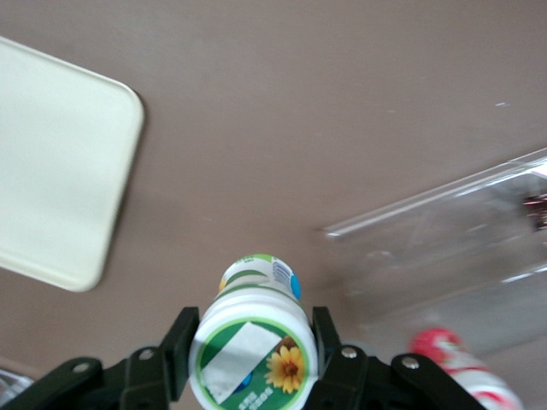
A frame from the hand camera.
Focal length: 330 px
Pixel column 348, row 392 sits 3.1 inches from the camera.
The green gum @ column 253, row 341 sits 5.2 inches from the camera.
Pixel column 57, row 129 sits 15.3 inches from the camera.
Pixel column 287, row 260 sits 16.2 inches from the camera.
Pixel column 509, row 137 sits 14.9 inches from the camera.
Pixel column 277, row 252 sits 16.1 inches from the camera.
